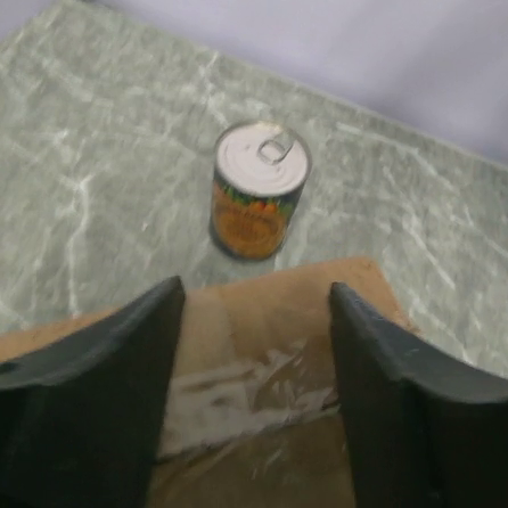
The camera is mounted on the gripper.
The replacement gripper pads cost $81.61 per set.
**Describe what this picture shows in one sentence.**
A can with a pull-tab top stands on a grey marbled surface, with a taped brown cardboard piece and two dark gripper fingers in the foreground.

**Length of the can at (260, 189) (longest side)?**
~4.7in

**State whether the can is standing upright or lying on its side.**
Standing upright

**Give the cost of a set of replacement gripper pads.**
$81.61

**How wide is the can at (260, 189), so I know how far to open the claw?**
~2.6in

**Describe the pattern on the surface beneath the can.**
It is grey with pale, marble-like veins.

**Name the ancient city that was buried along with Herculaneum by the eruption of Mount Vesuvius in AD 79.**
Pompeii

